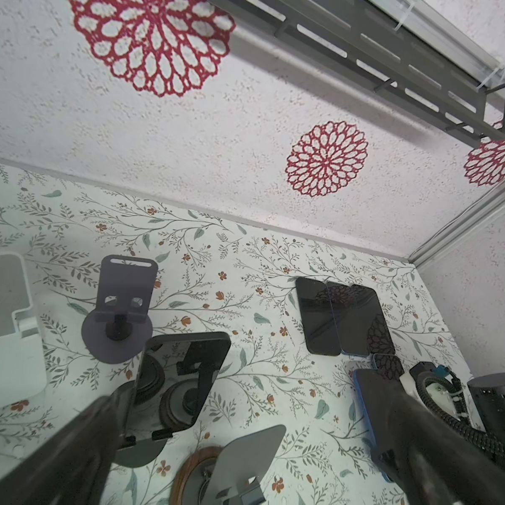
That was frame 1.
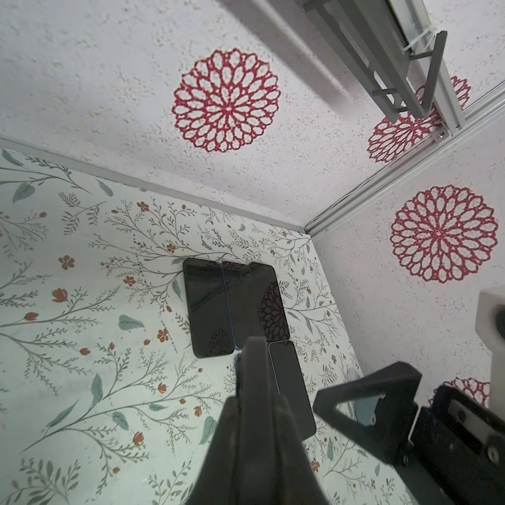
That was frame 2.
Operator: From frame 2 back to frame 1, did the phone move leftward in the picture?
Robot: no
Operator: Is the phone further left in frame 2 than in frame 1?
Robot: yes
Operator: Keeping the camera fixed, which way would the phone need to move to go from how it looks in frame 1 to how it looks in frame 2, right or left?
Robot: left
